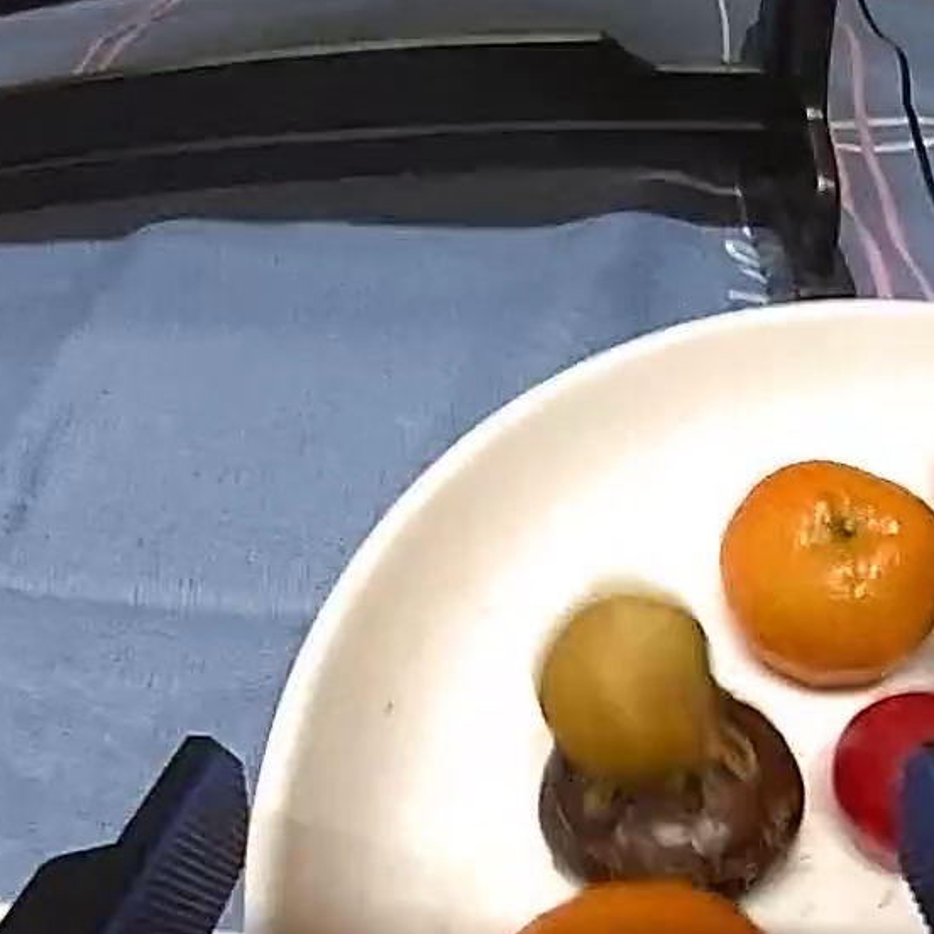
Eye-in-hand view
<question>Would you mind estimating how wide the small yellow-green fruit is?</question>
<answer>around 2.5 cm</answer>
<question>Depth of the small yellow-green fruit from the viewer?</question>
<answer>around 14.1 cm</answer>
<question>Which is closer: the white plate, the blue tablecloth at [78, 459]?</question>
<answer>the white plate</answer>
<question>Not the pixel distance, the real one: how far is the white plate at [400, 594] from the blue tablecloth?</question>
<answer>around 12.0 cm</answer>
